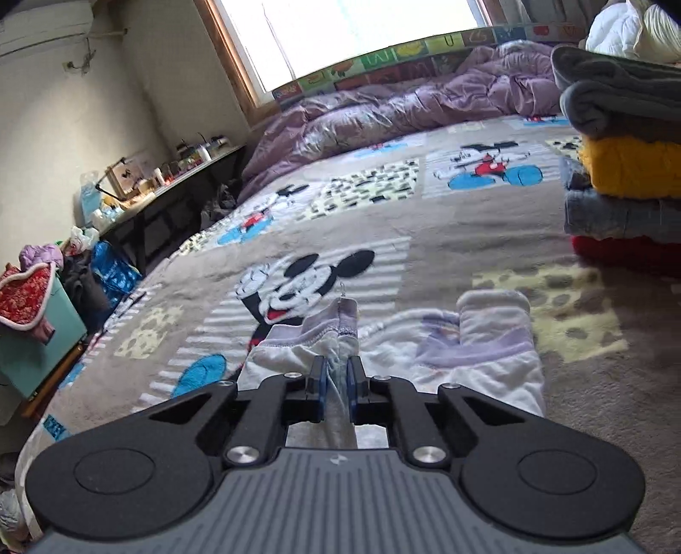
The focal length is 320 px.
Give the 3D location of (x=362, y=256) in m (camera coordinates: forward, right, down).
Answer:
(0.436, 0.035, -0.044)

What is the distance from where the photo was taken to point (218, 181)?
76.53 inches

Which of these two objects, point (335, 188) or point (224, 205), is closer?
point (335, 188)

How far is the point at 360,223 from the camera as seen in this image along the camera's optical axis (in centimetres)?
54.0

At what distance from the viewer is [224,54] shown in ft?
4.661

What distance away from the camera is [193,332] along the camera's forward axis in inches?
17.40

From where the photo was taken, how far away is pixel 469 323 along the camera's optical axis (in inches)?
9.28

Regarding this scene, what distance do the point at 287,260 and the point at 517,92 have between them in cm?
108.2

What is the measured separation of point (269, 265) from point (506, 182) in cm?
44.3

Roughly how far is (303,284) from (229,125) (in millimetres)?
1744

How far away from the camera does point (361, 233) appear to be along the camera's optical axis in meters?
0.505

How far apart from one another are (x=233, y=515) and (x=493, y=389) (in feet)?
0.590

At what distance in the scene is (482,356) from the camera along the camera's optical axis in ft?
0.654

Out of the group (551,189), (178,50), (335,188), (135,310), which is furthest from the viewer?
(178,50)

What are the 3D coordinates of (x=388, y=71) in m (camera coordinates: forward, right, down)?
(1.281, 0.253, -1.064)

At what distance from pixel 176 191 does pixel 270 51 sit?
113.0 cm

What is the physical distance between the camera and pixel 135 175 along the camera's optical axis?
64.34 inches

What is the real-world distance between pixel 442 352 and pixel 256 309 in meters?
0.282

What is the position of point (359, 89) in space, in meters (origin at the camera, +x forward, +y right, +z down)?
(1.316, 0.111, -0.961)

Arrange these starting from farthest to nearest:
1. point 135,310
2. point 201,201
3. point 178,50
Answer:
point 201,201 > point 178,50 > point 135,310

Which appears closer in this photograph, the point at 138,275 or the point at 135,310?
the point at 135,310

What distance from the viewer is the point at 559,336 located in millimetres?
216

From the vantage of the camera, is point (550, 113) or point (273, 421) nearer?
point (273, 421)
